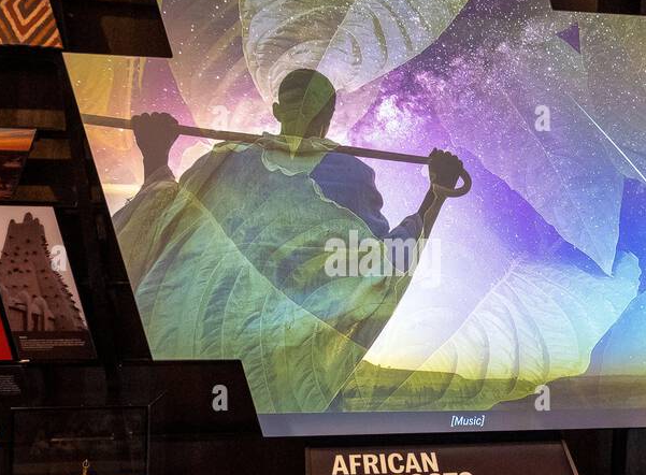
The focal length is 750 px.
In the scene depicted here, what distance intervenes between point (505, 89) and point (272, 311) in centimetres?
134

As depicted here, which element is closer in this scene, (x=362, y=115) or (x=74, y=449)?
(x=74, y=449)

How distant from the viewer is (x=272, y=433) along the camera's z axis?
9.43 feet

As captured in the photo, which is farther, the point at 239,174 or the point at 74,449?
the point at 239,174

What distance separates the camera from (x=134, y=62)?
3.02 m

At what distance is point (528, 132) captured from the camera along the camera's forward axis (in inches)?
123

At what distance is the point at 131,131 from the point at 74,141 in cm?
23

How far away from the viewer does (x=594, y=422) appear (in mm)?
2941

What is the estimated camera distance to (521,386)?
2957 mm

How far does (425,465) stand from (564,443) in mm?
576

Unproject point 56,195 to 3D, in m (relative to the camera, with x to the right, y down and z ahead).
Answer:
(-1.07, -0.16, 3.15)

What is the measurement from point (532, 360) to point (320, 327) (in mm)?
877

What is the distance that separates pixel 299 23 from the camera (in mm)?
3099

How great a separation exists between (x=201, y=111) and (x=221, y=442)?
134cm

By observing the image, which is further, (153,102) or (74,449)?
(153,102)

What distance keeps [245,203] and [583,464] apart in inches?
73.1

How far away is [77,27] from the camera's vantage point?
3.28 meters

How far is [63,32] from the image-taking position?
3119 millimetres

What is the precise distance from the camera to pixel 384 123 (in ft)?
10.1

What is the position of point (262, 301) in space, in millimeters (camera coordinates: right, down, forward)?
(-230, 256, 2945)

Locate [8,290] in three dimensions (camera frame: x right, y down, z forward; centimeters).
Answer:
(-117, 21, 291)
